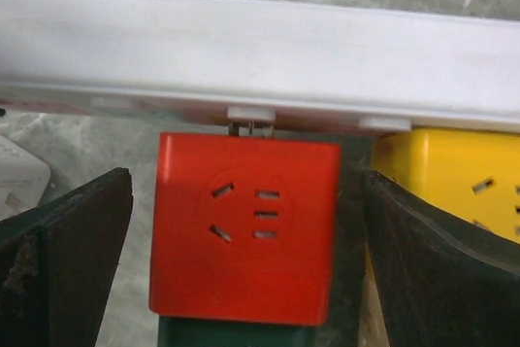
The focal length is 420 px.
If you extend the line from the yellow cube at (486,197) through the white power strip beyond the white power strip, does it keep heading left or right horizontally?
Left.

When the yellow cube at (486,197) is spotted before the red cube plug during a straight side-to-side glance across the photo, toward which side, left or right, is the glance moving?
Left.

Scanning the photo from top to bottom, do you reach the red cube plug after the white power strip?
Yes.

